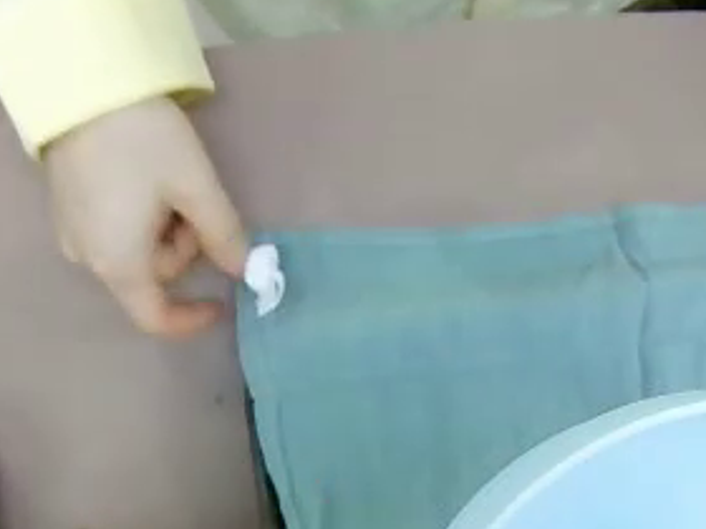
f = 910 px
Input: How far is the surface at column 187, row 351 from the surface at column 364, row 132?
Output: 14.1 cm
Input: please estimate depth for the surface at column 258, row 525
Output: 42.4 cm
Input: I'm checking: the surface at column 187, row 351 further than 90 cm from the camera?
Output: no
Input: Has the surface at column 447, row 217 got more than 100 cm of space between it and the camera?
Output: no
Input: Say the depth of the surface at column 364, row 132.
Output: 46.4 cm
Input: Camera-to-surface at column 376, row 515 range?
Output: 39.3 cm
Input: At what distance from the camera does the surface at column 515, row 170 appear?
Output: 46.9 cm
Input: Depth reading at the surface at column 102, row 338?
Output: 42.5 cm
